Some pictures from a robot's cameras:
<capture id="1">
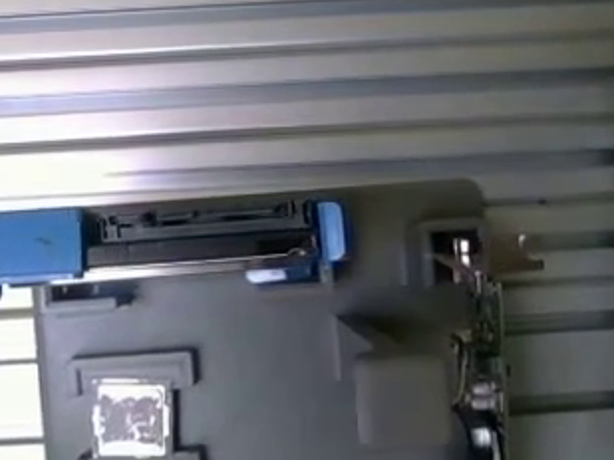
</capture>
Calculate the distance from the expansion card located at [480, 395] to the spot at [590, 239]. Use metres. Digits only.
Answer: 0.120
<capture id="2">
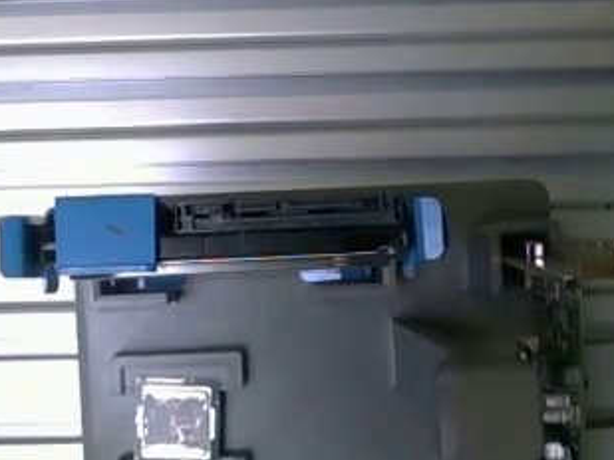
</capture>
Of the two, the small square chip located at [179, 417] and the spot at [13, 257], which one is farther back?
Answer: small square chip located at [179, 417]
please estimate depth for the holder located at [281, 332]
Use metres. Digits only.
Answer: 0.353
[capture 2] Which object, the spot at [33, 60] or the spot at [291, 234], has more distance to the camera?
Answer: spot at [33, 60]
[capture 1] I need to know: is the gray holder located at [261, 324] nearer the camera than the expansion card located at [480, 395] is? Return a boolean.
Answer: false
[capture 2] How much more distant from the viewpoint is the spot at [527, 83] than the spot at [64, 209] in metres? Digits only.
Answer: 0.169
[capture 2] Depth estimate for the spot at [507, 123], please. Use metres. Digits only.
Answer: 0.368
